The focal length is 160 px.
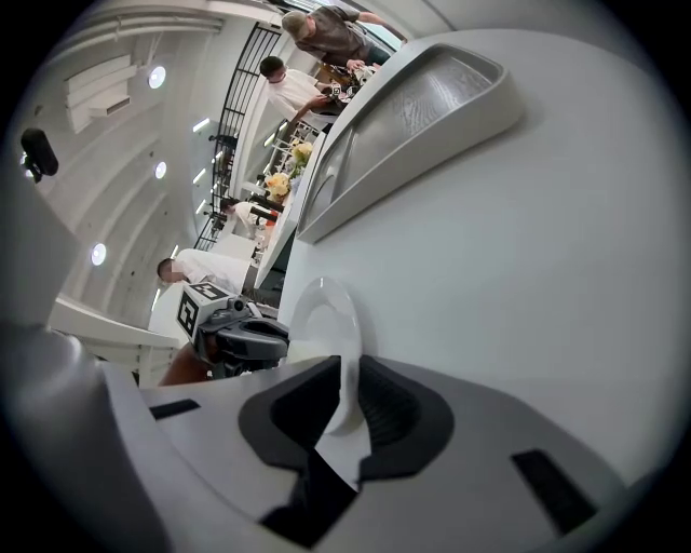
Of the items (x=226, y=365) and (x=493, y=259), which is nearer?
(x=493, y=259)

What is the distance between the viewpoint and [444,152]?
0.080 meters

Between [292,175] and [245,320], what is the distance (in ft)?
2.837

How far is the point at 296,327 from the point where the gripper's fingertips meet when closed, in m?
0.100

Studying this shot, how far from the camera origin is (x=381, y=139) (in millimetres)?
153

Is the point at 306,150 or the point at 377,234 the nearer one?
the point at 377,234

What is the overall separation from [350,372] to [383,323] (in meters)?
0.047

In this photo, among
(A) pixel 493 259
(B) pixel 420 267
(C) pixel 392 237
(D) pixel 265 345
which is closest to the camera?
(A) pixel 493 259

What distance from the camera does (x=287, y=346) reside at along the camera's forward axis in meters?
0.197

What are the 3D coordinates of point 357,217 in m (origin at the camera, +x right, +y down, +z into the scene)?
(0.011, -0.063, 0.170)

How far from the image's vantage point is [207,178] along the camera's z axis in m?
4.020

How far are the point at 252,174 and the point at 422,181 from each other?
632.4 centimetres

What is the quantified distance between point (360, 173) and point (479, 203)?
144 millimetres

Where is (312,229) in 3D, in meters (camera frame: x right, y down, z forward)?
(-0.049, -0.063, 0.216)

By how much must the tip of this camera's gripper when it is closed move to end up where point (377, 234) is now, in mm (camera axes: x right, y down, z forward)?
(32, -88, 30)

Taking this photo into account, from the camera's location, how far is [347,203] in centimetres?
15.3

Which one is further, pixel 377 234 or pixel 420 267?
pixel 377 234

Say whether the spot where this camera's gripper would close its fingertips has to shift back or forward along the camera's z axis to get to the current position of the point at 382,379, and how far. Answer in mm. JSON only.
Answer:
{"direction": "back", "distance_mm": 31}

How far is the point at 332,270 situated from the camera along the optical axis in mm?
191

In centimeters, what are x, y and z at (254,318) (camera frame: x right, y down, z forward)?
(-15.7, 7.1, 24.7)

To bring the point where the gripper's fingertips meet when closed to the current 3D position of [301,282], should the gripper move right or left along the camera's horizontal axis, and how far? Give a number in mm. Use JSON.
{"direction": "left", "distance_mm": 75}

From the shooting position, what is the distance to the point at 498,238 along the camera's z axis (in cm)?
6.0

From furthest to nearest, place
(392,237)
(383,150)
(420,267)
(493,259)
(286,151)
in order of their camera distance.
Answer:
(286,151) → (383,150) → (392,237) → (420,267) → (493,259)

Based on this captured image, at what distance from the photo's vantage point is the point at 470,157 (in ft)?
0.244

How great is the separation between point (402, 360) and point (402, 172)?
127 millimetres

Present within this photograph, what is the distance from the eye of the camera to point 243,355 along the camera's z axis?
0.592 ft

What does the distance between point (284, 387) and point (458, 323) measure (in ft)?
0.286
